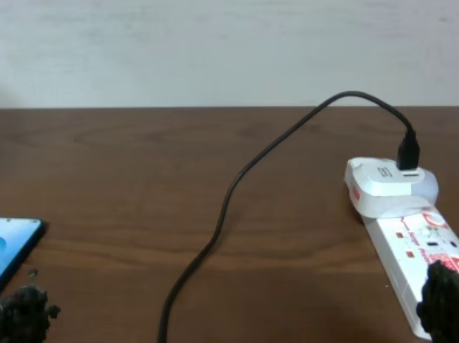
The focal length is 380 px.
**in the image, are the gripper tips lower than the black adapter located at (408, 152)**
yes

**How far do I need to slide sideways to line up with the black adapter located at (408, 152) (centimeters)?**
right 15.9 centimeters

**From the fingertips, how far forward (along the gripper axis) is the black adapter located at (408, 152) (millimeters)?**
230 millimeters

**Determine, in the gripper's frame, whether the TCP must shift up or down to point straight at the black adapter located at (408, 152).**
down

